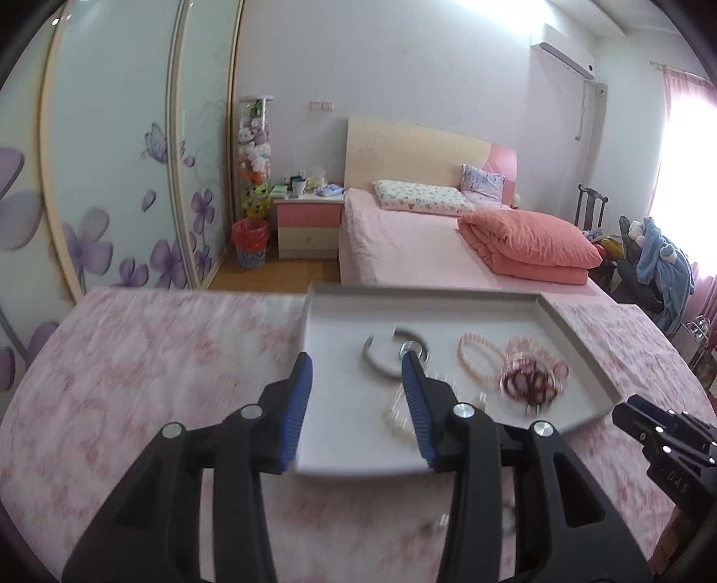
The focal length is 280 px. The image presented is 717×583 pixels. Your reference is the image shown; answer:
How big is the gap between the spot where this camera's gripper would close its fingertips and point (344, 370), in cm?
12.5

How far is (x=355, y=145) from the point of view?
1807mm

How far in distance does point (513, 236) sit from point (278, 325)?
1086 millimetres

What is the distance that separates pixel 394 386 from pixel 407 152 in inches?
79.43

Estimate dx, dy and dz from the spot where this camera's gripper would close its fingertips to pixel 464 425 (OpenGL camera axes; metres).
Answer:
(0.031, -0.004, 0.062)

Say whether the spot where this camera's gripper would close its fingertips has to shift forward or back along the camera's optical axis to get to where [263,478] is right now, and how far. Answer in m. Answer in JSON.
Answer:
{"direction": "forward", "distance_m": 0.023}

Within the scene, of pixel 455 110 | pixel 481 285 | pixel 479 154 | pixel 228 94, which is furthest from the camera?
pixel 479 154

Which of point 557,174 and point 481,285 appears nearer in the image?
point 481,285

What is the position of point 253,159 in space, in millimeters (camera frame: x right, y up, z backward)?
(-710, 913, -1644)

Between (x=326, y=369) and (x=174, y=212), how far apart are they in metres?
1.345

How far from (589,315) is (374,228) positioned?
113.7 centimetres

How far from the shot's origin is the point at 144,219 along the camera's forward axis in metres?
0.886

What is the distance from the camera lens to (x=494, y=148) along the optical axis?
6.182 ft

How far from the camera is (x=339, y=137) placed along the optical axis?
1831 mm

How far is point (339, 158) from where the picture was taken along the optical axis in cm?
192.0

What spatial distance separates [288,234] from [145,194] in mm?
1071

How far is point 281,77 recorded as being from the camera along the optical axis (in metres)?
1.503

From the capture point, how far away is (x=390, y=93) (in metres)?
1.660

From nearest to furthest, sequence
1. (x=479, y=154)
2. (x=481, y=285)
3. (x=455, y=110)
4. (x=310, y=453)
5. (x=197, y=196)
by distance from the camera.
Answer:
(x=310, y=453)
(x=481, y=285)
(x=197, y=196)
(x=455, y=110)
(x=479, y=154)

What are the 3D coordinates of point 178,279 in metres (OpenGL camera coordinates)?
(-0.948, 0.070, -1.239)

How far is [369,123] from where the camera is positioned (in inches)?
68.29

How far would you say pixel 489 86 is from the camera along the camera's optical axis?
1.620m

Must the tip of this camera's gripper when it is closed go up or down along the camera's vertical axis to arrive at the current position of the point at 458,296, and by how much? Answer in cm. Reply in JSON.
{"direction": "up", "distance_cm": 3.0}

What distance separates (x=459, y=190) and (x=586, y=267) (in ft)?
4.122

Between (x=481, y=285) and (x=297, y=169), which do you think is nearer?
(x=481, y=285)

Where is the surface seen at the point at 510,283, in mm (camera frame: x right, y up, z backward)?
(671, 40, -1074)

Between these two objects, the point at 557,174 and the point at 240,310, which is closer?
the point at 240,310
